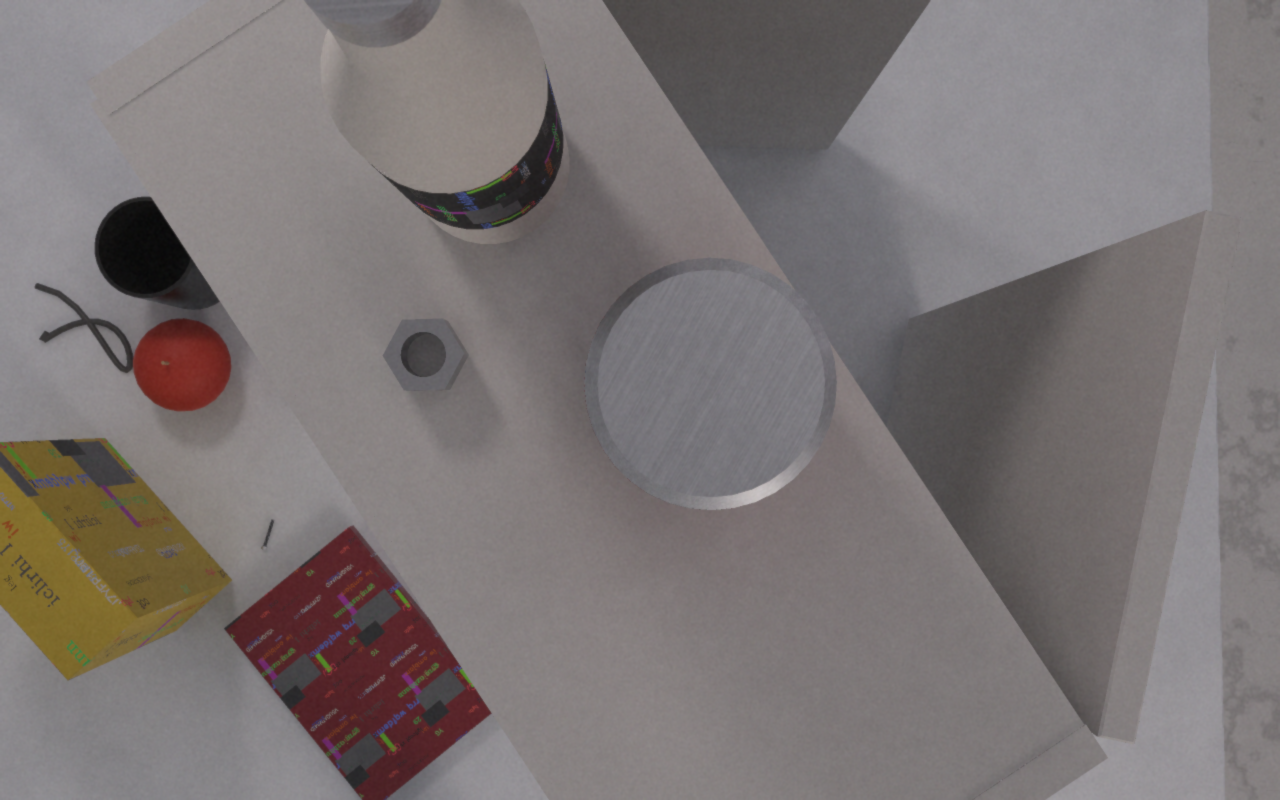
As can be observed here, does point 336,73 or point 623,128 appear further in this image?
point 623,128

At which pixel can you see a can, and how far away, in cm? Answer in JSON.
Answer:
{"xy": [710, 383], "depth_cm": 39.4}

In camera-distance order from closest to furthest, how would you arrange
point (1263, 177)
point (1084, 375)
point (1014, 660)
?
point (1014, 660) → point (1084, 375) → point (1263, 177)

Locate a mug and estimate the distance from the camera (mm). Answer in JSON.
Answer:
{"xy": [149, 257], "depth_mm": 1068}

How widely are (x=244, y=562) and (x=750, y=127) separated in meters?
0.518

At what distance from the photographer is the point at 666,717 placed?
502 mm

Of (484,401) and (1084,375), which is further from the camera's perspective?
(1084,375)

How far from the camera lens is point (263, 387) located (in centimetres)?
107.3

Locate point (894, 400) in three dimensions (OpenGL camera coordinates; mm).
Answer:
(198, 0, -1057)

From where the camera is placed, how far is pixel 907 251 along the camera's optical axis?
3.520 feet

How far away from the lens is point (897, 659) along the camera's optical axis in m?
0.502

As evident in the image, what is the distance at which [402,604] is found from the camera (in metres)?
1.054

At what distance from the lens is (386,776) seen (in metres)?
1.052

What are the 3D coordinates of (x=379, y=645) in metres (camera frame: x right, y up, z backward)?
(-0.202, -0.191, -1.054)

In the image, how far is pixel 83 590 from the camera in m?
0.869

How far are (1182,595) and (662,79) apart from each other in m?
0.584

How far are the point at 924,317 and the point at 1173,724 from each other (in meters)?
0.384

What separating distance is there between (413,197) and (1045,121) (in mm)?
783

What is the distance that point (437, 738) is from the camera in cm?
105.3
